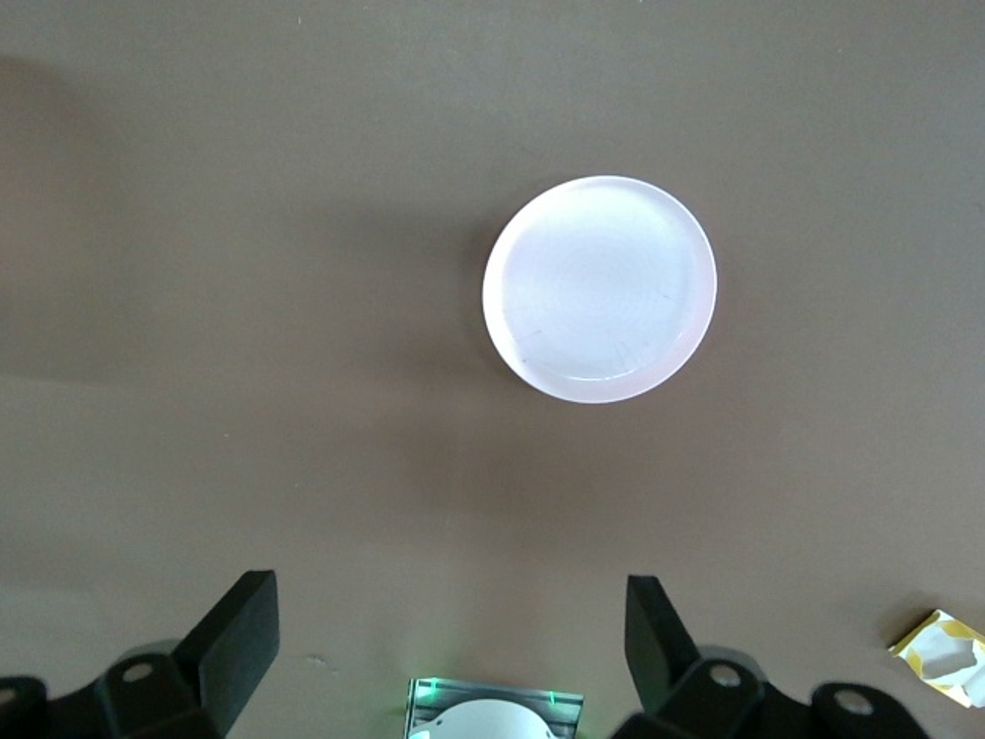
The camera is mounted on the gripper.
Q1. Any idea how wide the plate is, in centimeters? Roughly is fine. Digits only.
A1. 18

Q2. Find the distance between the plate and the camera. I need it in centimeters. Roughly is fine. Digits only.
A2. 48

